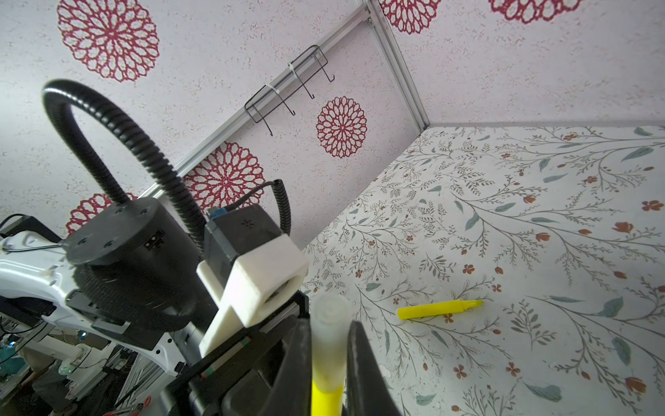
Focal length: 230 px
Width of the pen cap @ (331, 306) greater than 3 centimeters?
No
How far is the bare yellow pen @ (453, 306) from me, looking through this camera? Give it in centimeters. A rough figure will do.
33
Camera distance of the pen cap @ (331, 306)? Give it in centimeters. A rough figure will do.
9
